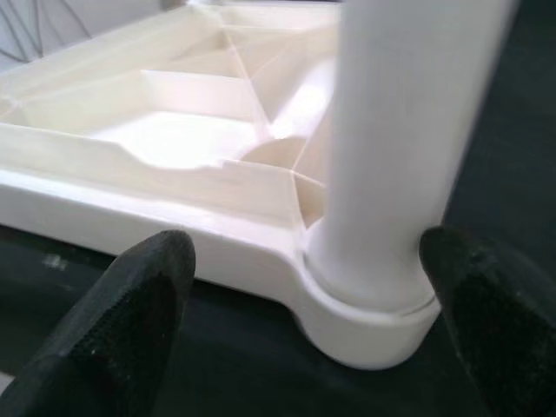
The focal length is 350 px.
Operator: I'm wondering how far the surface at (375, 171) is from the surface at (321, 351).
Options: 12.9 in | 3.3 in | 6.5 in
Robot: 3.3 in
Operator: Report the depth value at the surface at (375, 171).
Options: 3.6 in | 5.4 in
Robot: 3.6 in
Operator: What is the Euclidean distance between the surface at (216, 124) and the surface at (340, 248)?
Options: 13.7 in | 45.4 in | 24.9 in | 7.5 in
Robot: 7.5 in
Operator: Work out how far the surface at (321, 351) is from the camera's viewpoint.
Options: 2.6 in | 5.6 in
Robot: 5.6 in
